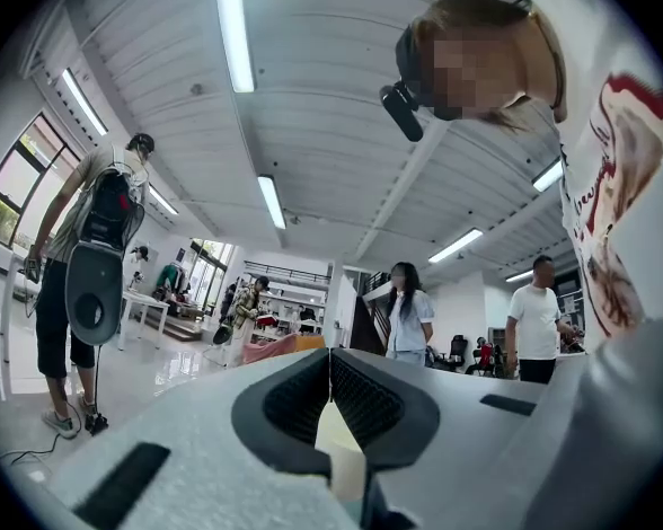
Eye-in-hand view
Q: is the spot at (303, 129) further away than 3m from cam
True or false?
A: False.
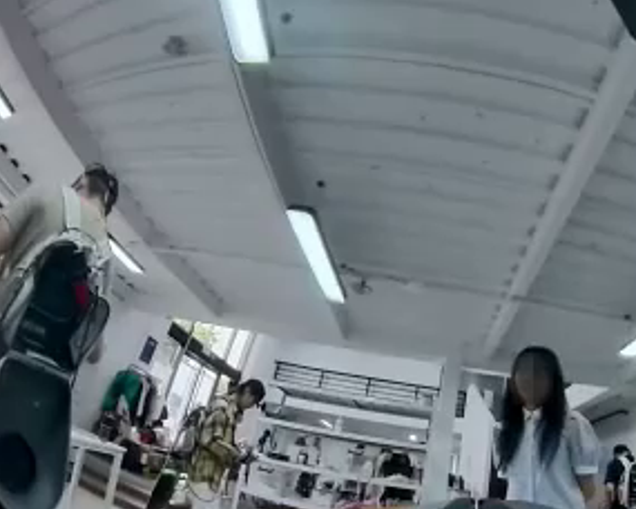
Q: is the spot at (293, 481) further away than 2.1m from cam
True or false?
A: True.
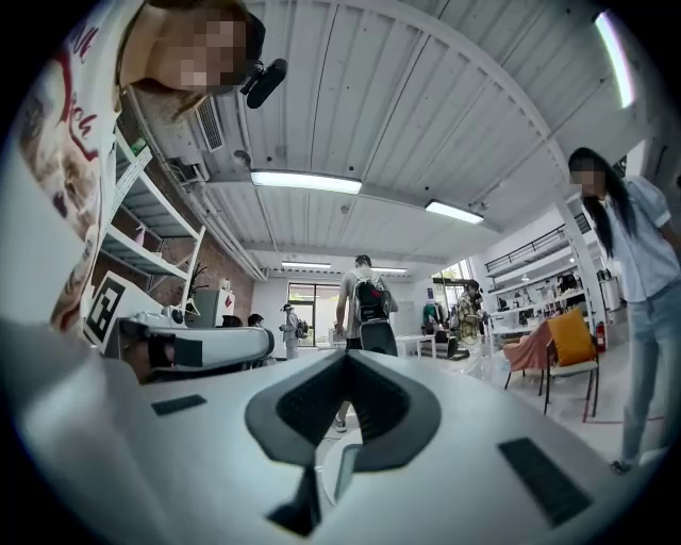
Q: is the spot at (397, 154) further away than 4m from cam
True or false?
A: False.
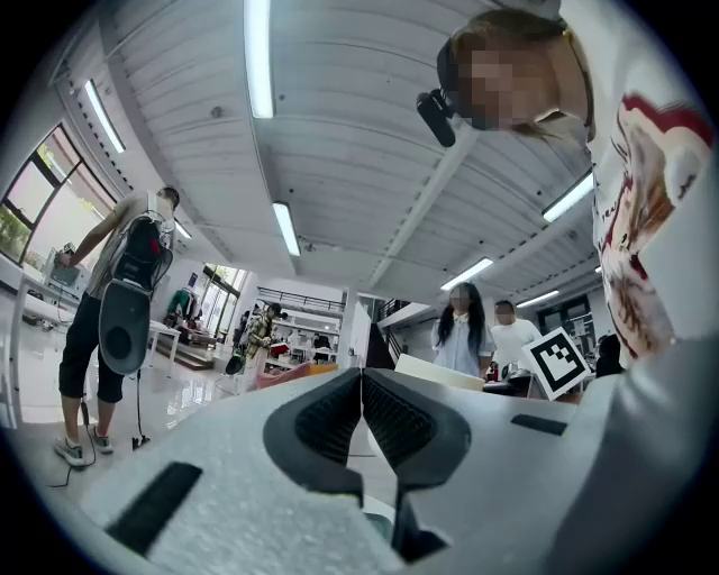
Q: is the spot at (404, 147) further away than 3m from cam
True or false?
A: False.
